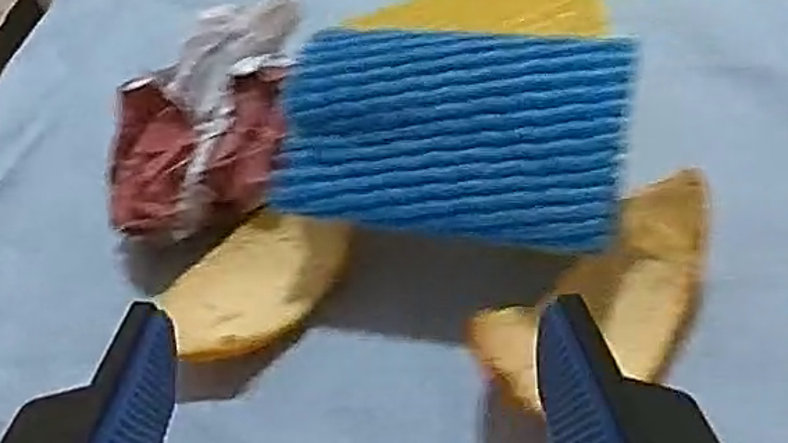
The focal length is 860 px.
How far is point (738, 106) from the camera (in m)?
0.23
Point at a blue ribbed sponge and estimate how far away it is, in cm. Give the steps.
Position in the image: (473, 135)
Opposite edges: (439, 233), (464, 32)
Apparent size = sqrt((464 - 439)^2 + (233 - 32)^2) = 203 px
Real size: about 5.0 cm
Depth = focal length * real size / apparent size = 860 * 5.0 / 203 = 21.2 cm
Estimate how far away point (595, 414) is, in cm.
9.1
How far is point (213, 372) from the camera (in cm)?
22.5
